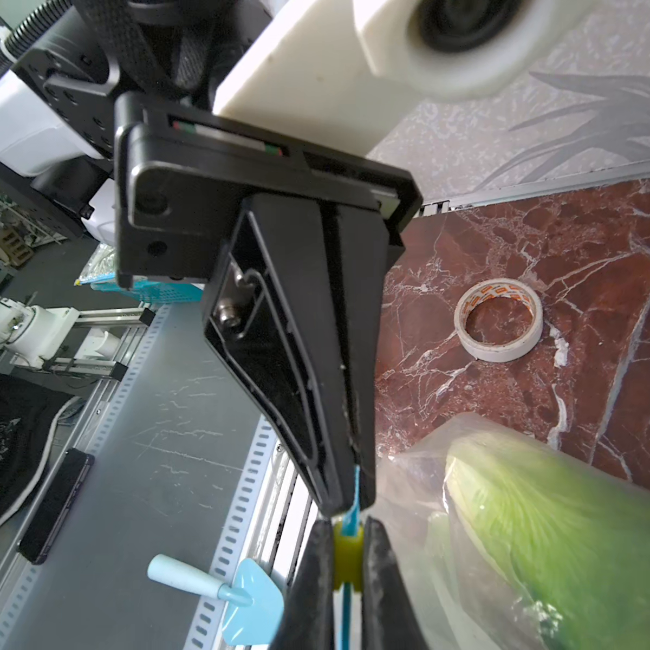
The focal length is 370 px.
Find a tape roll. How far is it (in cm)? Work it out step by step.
Pixel: (502, 287)
Edges: (498, 278), (498, 362)
Size in pixels = 362 - 278 = 84 px
True size ~ 9.7 cm
Distance from the camera = focal length * true size / size in pixels = 370 * 9.7 / 84 = 42.7 cm
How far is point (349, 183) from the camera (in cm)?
12.4
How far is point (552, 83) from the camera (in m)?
0.46
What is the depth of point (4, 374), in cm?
92.8
